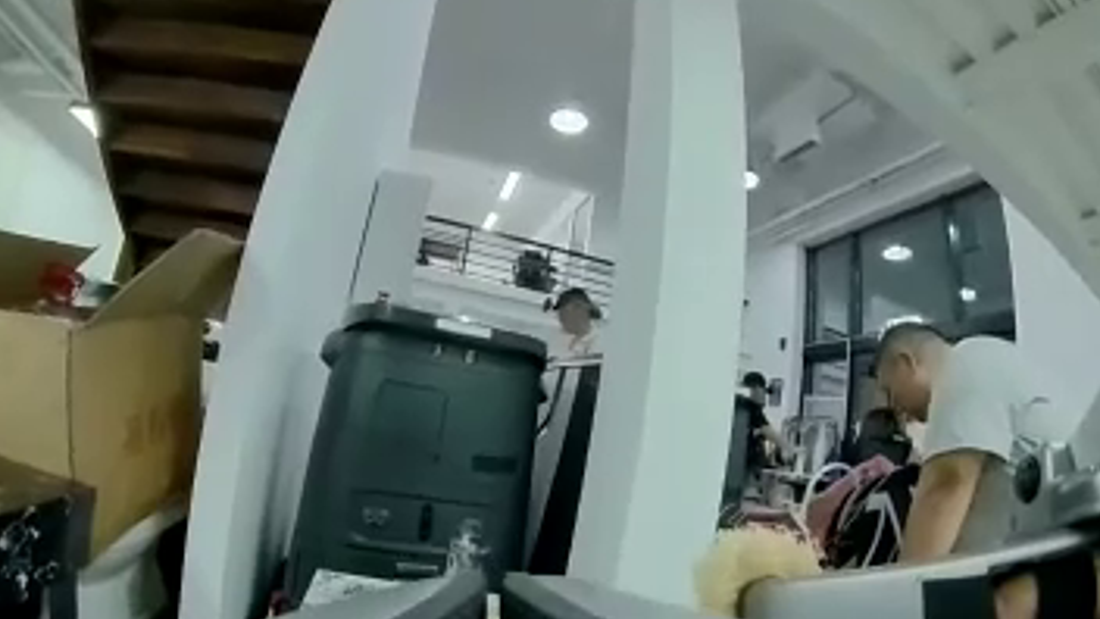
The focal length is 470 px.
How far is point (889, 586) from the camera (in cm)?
9.9
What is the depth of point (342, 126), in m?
1.20
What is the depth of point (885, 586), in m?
0.10
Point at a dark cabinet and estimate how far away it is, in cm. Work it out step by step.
Position in the image: (423, 445)
Endpoints: (310, 445), (534, 472)
Size in pixels = √((534 − 310)² + (472 − 445)²) = 226 px
Actual size ≈ 54.6 cm
Distance from the camera = focal length × actual size / size in pixels = 470 × 54.6 / 226 = 113.5 cm
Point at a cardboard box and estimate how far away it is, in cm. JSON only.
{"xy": [60, 370], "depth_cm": 64.5}
